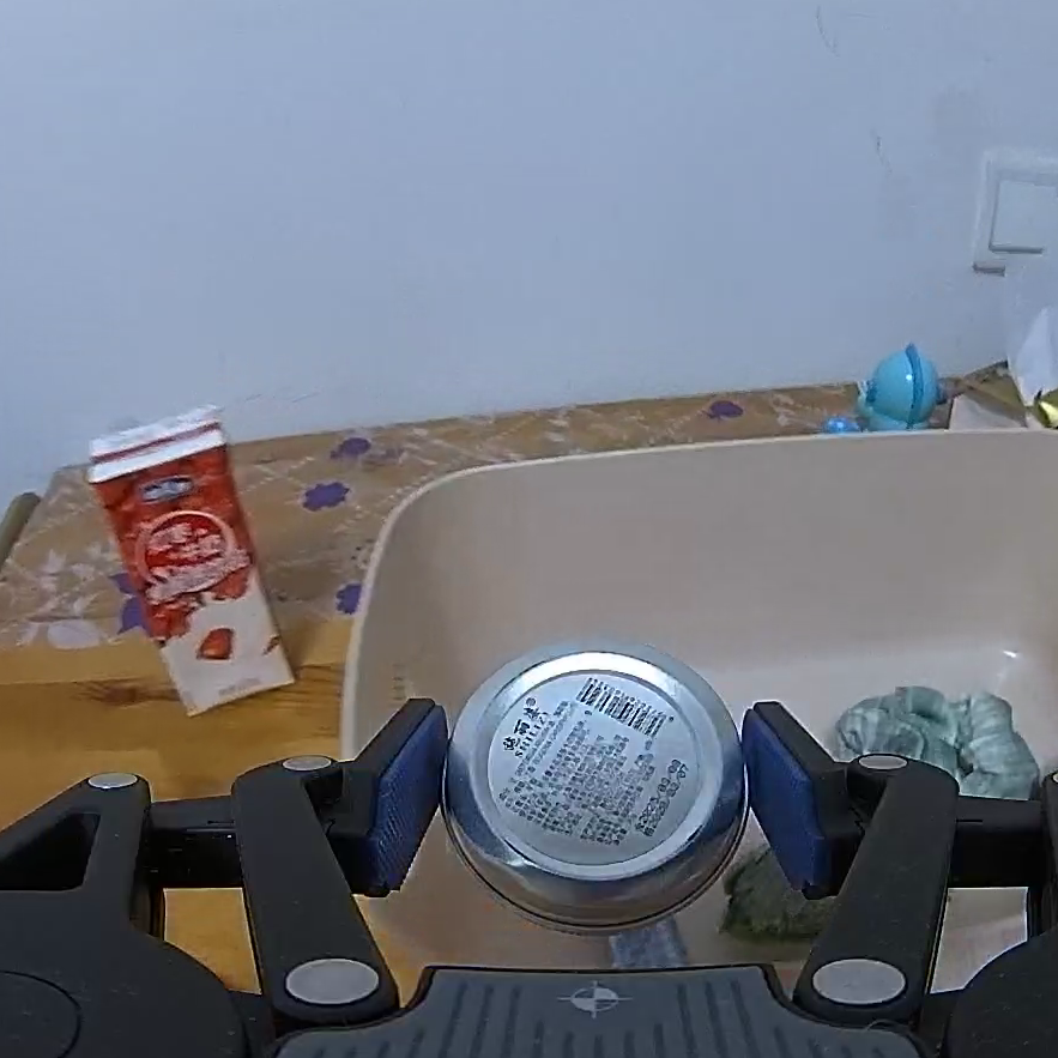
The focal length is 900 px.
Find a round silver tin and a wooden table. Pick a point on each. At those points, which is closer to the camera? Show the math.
Round silver tin: at (596, 781), depth: about 12.4 cm
Wooden table: at (36, 741), depth: about 34.9 cm
Comparison: 12.4 < 34.9
Closer to the camera: round silver tin
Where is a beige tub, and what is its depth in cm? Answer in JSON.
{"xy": [863, 489], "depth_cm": 33.8}
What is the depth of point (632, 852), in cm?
11.9
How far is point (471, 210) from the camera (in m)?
0.52
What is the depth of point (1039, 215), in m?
0.57
